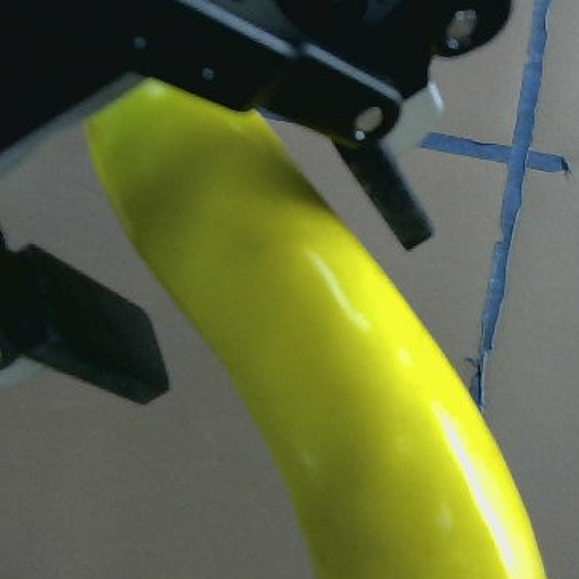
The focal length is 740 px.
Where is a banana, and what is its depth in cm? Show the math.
Pixel: (338, 351)
Edges: (248, 411), (421, 322)
Size in pixels = √((421 - 248)² + (411 - 322)²) = 195 px
Actual size ≈ 3.4 cm
Depth = focal length × actual size / size in pixels = 740 × 3.4 / 195 = 12.9 cm
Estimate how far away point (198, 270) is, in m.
0.131
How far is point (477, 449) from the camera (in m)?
0.119
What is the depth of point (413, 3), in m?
0.118
